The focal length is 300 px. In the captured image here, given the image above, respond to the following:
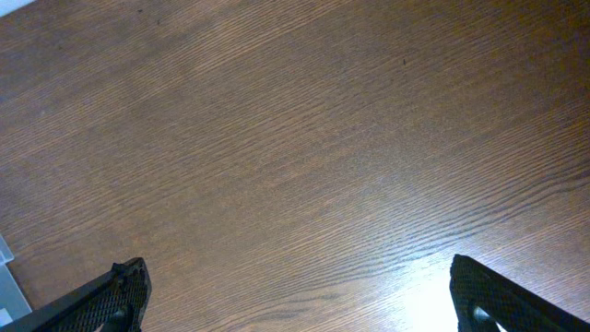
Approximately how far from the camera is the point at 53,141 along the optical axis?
32.1 cm

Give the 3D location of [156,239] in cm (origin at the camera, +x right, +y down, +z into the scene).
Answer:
(-14.5, 7.9, 31.7)

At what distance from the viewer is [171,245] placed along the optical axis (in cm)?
31.7

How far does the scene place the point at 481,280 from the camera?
3.02 inches

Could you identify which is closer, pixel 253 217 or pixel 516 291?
pixel 516 291

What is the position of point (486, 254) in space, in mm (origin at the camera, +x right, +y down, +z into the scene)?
(200, 93, 306)

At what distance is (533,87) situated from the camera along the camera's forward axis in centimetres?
30.5

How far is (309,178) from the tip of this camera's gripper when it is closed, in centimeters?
21.9

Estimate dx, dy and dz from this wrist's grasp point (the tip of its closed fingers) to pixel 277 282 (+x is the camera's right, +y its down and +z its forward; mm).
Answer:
(-15, 89, 218)

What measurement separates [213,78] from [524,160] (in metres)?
0.334

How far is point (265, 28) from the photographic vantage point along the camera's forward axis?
31.4 cm

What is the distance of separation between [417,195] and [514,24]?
203 millimetres

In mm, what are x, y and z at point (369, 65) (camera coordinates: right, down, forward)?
(80, -104, 310)

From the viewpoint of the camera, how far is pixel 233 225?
315 mm

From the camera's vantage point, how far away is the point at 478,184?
306 mm

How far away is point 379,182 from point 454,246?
10.2cm

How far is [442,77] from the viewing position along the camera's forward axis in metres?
0.308

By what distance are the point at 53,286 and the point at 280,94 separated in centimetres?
32.0

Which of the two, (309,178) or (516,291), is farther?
(309,178)

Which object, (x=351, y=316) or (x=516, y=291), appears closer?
(x=516, y=291)

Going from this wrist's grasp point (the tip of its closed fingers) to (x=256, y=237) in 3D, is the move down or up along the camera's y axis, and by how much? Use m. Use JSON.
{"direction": "down", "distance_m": 0.041}

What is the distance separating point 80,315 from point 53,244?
13.08 inches

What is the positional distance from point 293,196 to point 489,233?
8.12 inches

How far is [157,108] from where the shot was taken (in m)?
0.317

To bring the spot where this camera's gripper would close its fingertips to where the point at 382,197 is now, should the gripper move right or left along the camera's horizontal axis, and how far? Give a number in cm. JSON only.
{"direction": "right", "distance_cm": 9.3}
